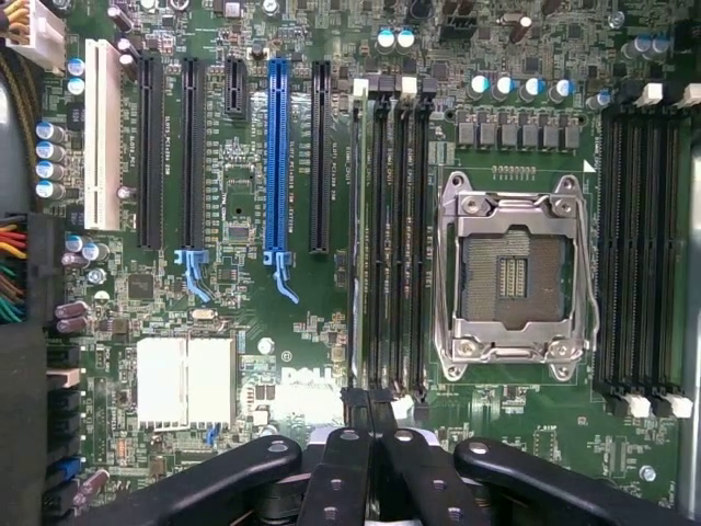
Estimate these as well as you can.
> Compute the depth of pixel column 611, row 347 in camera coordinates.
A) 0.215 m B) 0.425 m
A
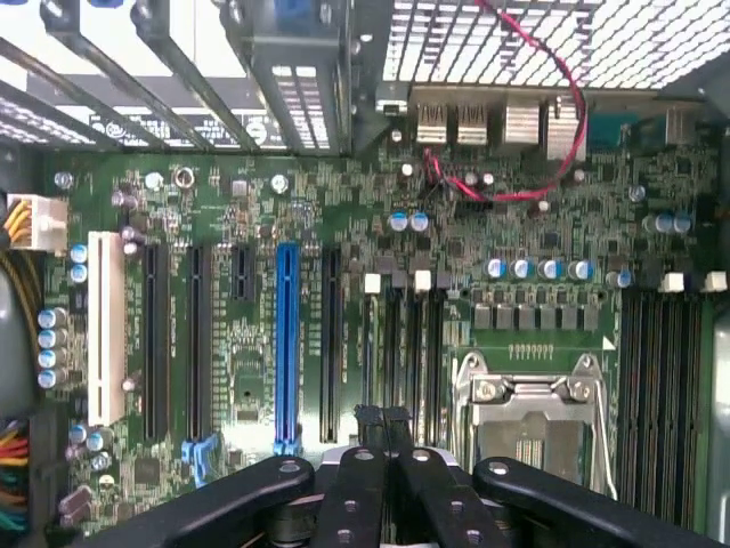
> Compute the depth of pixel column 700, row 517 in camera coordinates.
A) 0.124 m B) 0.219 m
B
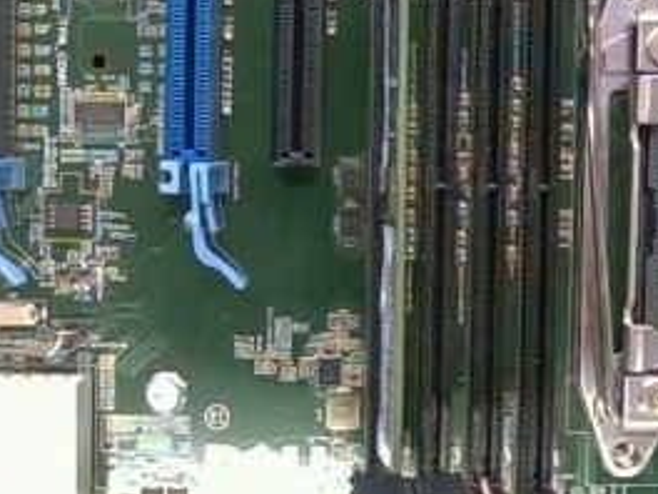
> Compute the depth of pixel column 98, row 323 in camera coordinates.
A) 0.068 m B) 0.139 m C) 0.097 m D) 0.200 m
D
